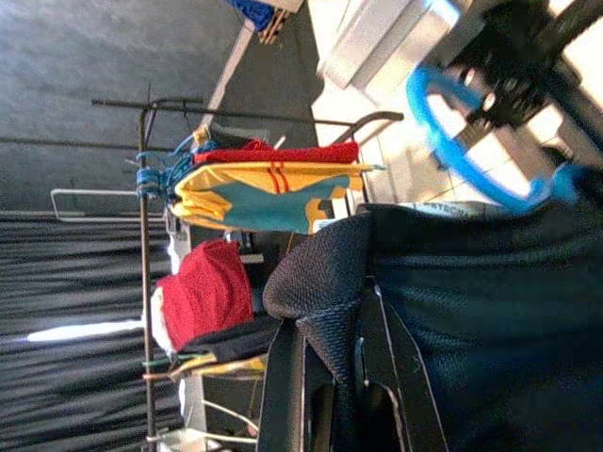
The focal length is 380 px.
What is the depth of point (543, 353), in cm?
10.7
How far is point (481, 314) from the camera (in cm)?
10.5
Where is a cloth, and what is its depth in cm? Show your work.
Pixel: (256, 151)
Edge pixels: (206, 153), (357, 151)
Size in pixels = sqrt((357 - 206)^2 + (153 - 151)^2) = 151 px
Real size ≈ 39.5 cm
Distance from the camera = focal length * real size / size in pixels = 380 * 39.5 / 151 = 99.4 cm
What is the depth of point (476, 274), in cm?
11.1
